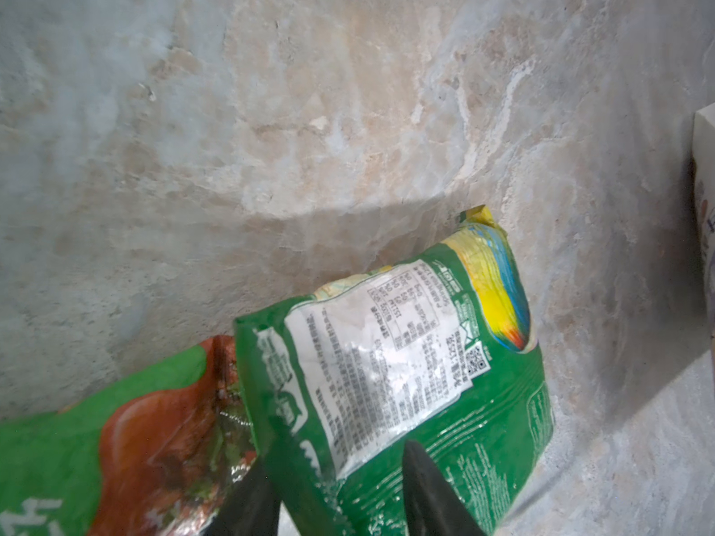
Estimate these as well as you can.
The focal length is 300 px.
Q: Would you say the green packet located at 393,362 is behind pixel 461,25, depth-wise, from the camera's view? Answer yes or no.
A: no
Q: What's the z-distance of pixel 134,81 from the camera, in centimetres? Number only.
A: 11.0
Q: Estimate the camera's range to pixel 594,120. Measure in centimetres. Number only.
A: 21.8
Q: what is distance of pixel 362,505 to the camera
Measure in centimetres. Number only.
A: 8.5
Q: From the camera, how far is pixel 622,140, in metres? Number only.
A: 0.231
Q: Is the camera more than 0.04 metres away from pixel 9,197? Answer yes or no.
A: yes
